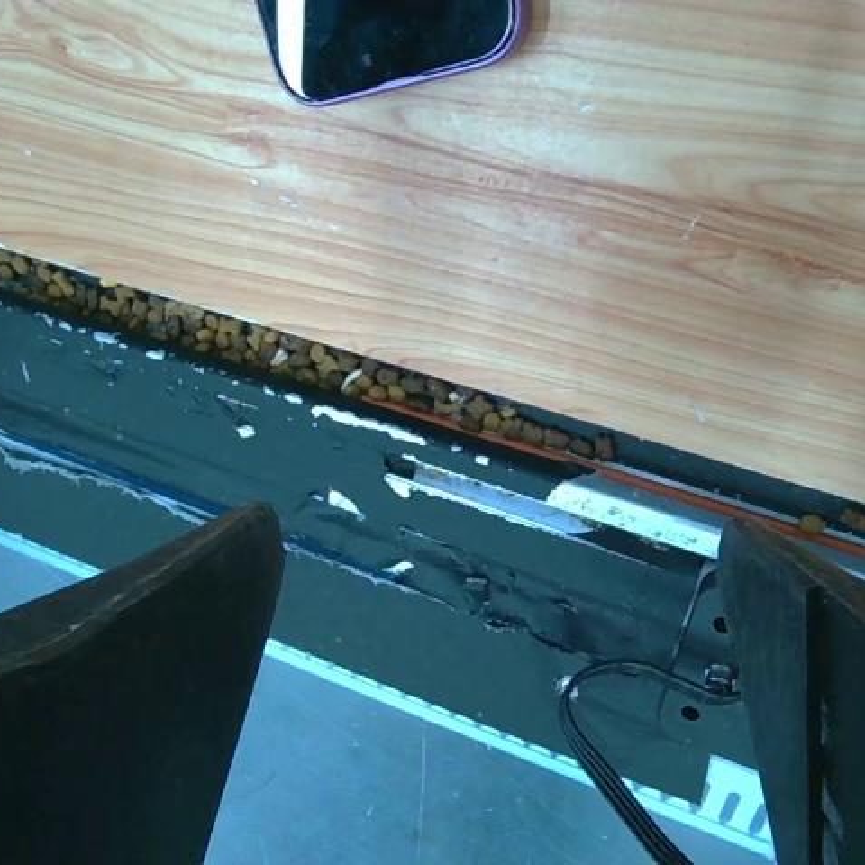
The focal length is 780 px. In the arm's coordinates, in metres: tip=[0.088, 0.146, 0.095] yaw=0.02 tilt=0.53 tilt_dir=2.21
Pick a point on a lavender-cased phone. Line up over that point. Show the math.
Lavender-cased phone: at (505, 45)
Going straight down, the gripper lands at: (604, 369)
Error right in the picture: about -0.024 m
Error up in the picture: about 0.084 m
Picture right, in the arm's axes = (cos(yaw), sin(yaw)) = (cos(0.02), sin(0.02)) = (1.000, 0.020)
Picture up, in the arm's axes = (-sin(yaw), cos(yaw)) = (-0.020, 1.000)
Move = error right * picture right + error up * picture up = -0.024 * (1.000, 0.020) + 0.084 * (-0.020, 1.000) = (-0.026, 0.084) m
New position = tip + move = (0.088, 0.146) + (-0.026, 0.084) = (0.062, 0.230) m
Length of the move = sqrt((-0.026)^2 + 0.084^2) = 0.088 m
Lined up before moving (within 0.02 m)? 0.088 >= 0.02, so no
